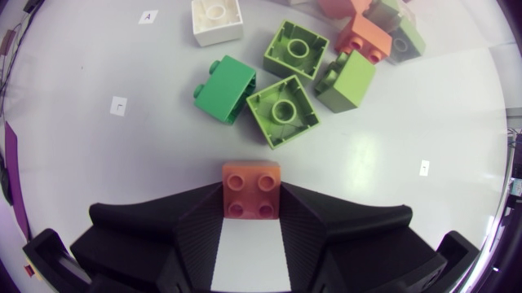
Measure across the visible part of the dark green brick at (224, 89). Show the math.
True size ≈ 3.1 cm
Opposite edges: (209, 114), (242, 62)
Apparent size = √((242 − 209)² + (114 − 62)²) = 62 px
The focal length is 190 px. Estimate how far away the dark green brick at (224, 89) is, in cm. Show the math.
Depth = focal length × true size / apparent size = 190 × 3.1 / 62 = 9.5 cm
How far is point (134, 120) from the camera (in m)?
0.122
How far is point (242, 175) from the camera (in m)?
0.092
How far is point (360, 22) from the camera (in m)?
0.090
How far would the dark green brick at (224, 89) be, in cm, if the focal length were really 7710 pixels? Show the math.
Depth = focal length × true size / apparent size = 7710 × 3.1 / 62 = 385.5 cm
